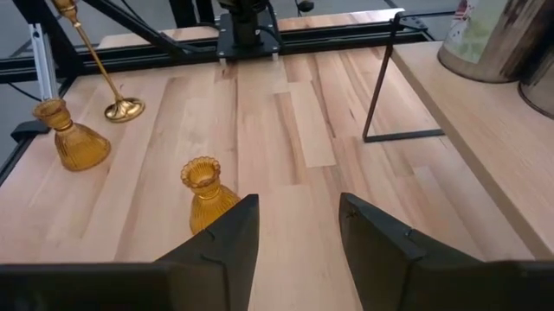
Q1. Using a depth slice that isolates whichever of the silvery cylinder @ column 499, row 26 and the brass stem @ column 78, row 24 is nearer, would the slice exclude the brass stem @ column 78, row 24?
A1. Yes.

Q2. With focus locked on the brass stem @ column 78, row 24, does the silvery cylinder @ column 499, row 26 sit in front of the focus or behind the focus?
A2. In front of the focus.

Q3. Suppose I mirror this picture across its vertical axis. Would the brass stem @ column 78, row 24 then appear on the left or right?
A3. Right.

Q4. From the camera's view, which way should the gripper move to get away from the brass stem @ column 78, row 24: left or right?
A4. Right.

